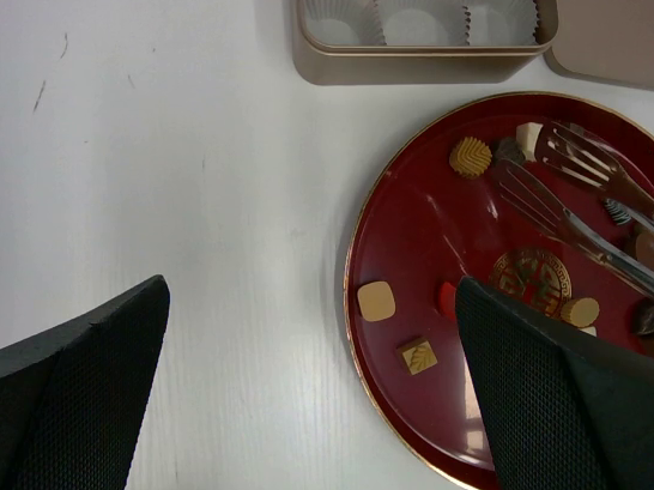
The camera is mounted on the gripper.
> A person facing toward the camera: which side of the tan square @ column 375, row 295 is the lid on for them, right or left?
Left
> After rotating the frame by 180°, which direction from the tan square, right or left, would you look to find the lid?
Left
